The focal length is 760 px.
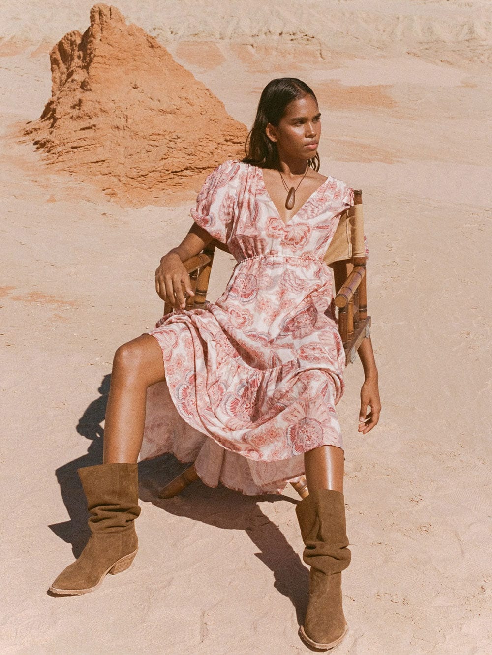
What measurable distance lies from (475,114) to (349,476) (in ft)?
41.6

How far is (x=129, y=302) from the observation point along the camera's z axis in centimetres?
631

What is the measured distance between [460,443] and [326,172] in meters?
6.02

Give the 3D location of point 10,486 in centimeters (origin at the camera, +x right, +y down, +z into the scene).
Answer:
(-109, 73, 350)

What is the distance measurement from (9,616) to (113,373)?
0.93 meters

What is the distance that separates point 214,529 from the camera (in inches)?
129

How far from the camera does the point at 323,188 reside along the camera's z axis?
349 cm

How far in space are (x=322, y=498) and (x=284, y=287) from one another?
1.01 m

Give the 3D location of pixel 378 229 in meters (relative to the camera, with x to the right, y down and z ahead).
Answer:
(1.36, -1.01, 7.83)

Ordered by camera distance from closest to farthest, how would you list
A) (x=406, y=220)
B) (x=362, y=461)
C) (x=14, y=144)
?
(x=362, y=461), (x=406, y=220), (x=14, y=144)

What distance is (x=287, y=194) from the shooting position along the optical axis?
11.3ft

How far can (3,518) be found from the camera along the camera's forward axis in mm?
3236

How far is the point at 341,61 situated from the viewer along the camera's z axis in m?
19.9

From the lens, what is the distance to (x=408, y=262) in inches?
283

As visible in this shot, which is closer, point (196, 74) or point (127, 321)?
point (127, 321)

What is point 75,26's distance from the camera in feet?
76.5

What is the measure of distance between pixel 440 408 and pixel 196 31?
66.4 feet

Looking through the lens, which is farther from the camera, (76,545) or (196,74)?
(196,74)

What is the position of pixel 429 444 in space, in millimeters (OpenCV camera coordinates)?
(1051, 668, 4336)

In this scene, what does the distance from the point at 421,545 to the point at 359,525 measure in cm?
29

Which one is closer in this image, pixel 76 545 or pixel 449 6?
pixel 76 545

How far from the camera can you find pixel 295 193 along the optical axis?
345 centimetres

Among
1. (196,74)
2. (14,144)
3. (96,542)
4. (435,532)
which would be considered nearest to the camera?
(96,542)
